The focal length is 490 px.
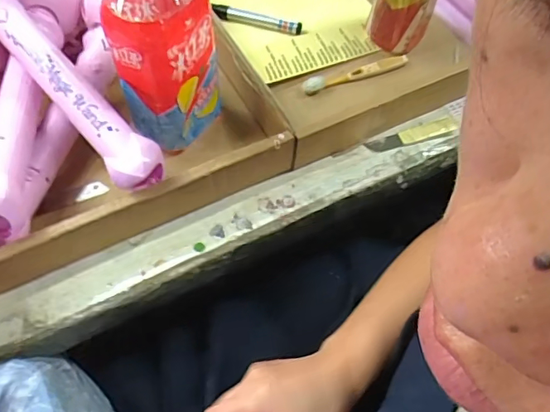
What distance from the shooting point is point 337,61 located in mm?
608

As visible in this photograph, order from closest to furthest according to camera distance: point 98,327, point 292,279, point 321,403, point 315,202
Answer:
point 321,403 < point 98,327 < point 315,202 < point 292,279

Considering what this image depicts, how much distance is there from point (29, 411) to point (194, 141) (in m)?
0.295

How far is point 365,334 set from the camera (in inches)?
15.19

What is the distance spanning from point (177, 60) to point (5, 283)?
0.254 m

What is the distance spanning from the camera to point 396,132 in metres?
0.567

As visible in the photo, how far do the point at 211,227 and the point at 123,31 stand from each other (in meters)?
0.199

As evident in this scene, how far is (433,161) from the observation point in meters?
0.556

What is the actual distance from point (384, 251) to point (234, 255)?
211mm

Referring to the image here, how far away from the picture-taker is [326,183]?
52.9 cm

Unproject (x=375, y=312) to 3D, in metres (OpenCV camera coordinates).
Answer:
(0.082, 0.087, 0.403)

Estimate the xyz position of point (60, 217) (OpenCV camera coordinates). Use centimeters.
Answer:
(-21.6, 1.2, 49.6)

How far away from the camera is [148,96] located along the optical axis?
1.514 feet

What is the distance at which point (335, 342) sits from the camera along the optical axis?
0.396 m

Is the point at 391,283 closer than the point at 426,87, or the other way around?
the point at 391,283

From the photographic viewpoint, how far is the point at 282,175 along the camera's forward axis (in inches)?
20.89

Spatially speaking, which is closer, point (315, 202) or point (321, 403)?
point (321, 403)

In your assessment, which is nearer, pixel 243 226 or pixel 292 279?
pixel 243 226

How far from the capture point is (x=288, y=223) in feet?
1.660

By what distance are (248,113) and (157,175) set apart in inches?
5.99

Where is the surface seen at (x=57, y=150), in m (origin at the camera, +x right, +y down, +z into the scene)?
(-0.211, -0.054, 0.478)

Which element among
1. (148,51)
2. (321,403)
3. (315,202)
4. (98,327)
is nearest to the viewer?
(321,403)

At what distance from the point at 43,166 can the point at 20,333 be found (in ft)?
0.506
